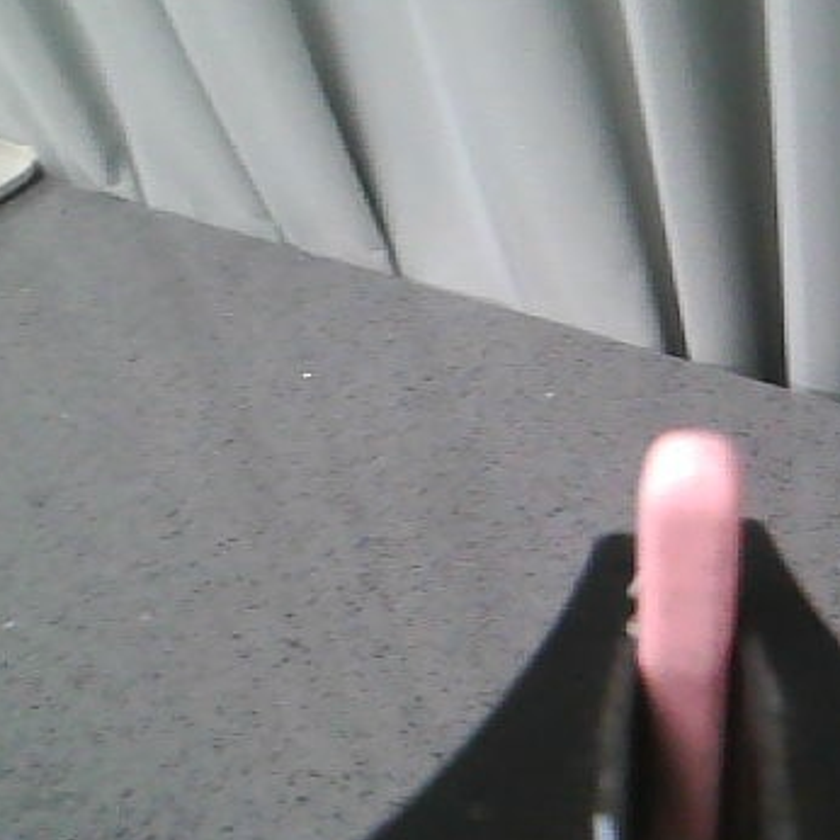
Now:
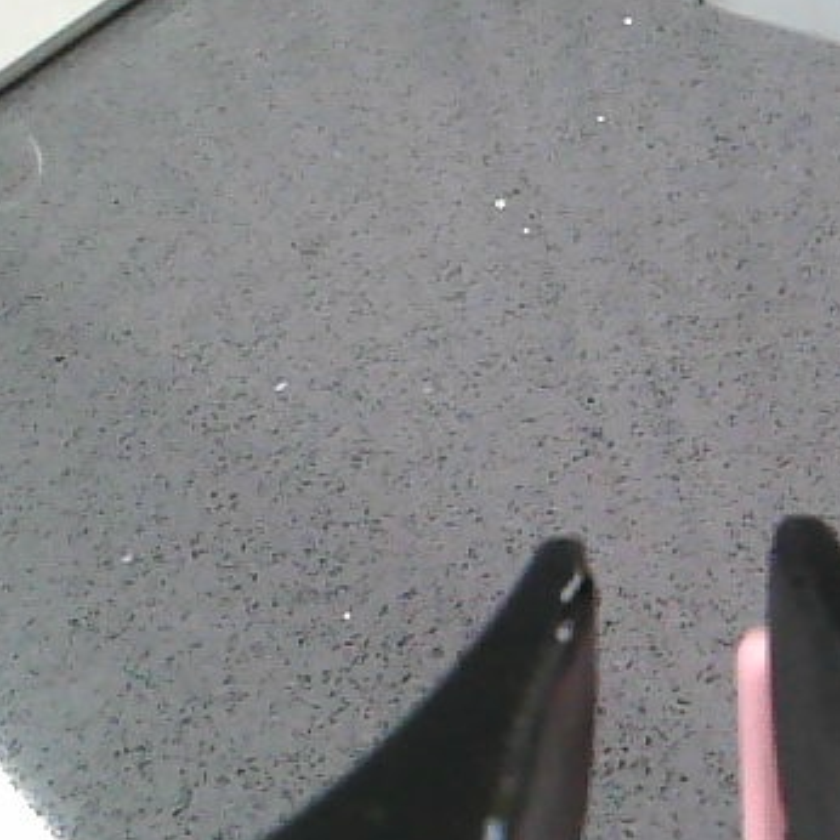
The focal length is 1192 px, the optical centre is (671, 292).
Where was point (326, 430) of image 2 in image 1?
[52, 660]
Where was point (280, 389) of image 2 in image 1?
[9, 626]
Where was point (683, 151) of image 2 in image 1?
[378, 400]
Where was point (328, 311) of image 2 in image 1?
[54, 556]
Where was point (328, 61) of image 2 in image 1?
[60, 332]
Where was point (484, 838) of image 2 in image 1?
on the gripper
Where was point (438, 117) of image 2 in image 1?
[162, 378]
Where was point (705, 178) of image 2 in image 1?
[396, 422]
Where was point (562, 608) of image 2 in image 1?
on the gripper
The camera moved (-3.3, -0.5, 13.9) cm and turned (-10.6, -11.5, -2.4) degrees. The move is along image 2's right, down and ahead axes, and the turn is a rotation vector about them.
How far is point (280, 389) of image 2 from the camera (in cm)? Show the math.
Same point in image 1: (9, 626)
Lens distortion: small
Without the rotation = (9, 626) rotated by (10.6, 11.5, 2.4) degrees = (302, 359)
Parallax in y = 359 - 389 = -30 px
Pixels from centre = 359 - 292 = 67 px
Depth = (focal length * move down - pixels from centre * move ahead) / parallax = (1192 * (-0.5) - 67 * 13.9) / (-30) = (-596 - 931.3) / (-30) = -1527.3 / (-30) = 50.9 cm
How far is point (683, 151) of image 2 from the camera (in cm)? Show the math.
Same point in image 1: (378, 400)
Lens distortion: small
Without the rotation = (378, 400) rotated by (10.6, 11.5, 2.4) degrees = (624, 171)
Parallax in x = 624 - 683 = -59 px
Pixels from centre = 624 - 671 = -47 px
Depth = (focal length * move right - pixels from centre * move ahead) / parallax = (1192 * (-3.3) - (-47) * 13.9) / (-59) = (-3933.6 - (-653.3)) / (-59) = -3280.3 / (-59) = 55.6 cm
